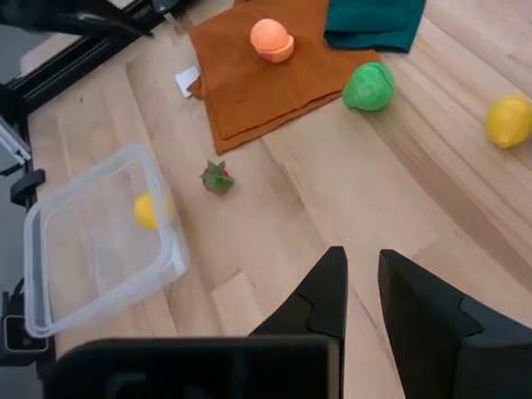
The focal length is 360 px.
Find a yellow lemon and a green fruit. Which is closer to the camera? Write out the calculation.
Yellow lemon: at (509, 123), depth ≈ 32.5 cm
Green fruit: at (369, 90), depth ≈ 38.4 cm
Compare the depths: 32.5 < 38.4
Closer to the camera: yellow lemon
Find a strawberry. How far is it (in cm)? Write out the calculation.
Position in the image: (218, 182)
Endpoints: (211, 191), (224, 164)
Apparent size = √((224 − 211)² + (191 − 164)²) = 30 px
True size ≈ 3.4 cm
Distance = focal length × true size / apparent size = 360 × 3.4 / 30 = 40.8 cm
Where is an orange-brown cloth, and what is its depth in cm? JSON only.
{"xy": [258, 93], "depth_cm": 47.6}
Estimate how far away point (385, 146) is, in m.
0.395
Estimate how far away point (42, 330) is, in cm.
34.0
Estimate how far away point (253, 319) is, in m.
0.360
